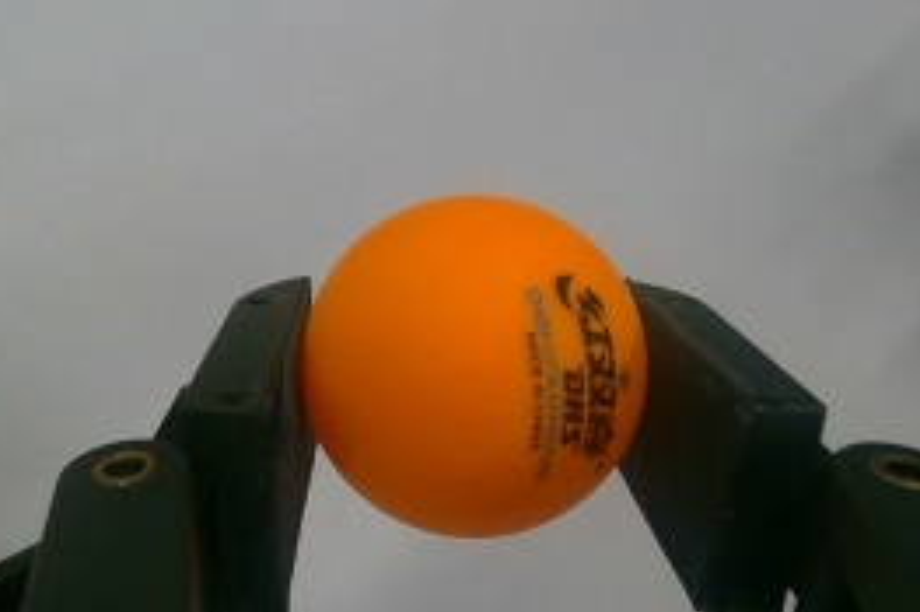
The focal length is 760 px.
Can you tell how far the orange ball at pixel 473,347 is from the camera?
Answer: About 8.2 centimetres from the camera.
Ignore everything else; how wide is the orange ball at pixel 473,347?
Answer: About 4.1 centimetres.
